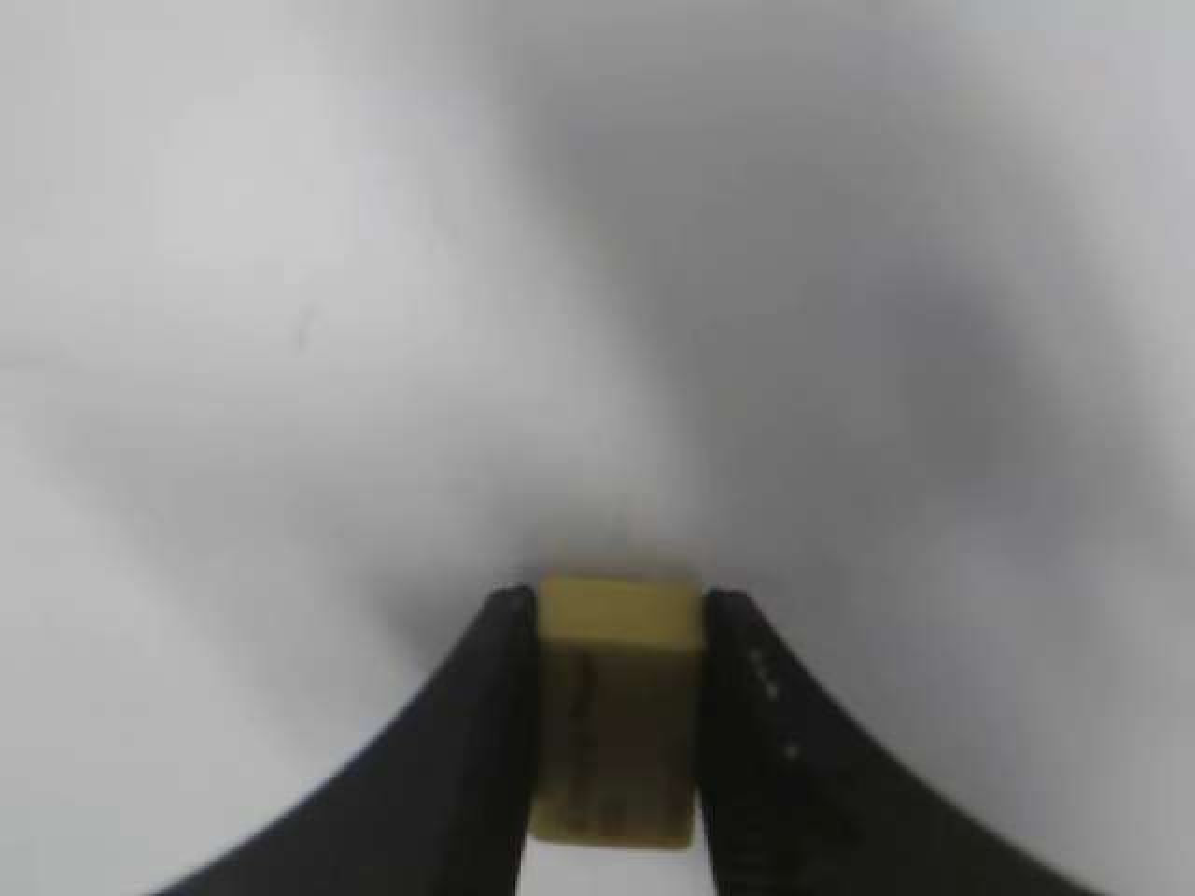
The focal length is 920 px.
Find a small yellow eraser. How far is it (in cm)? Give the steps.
Pixel: (620, 643)
Opposite edges: (609, 844), (623, 581)
Apparent size = √((623 − 609)² + (844 − 581)²) = 263 px
Real size ≈ 3.3 cm
Distance = focal length × real size ÷ apparent size = 920 × 3.3 ÷ 263 = 11.5 cm
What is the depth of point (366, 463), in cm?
11.8
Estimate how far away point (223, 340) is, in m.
0.112
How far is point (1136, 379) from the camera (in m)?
0.112
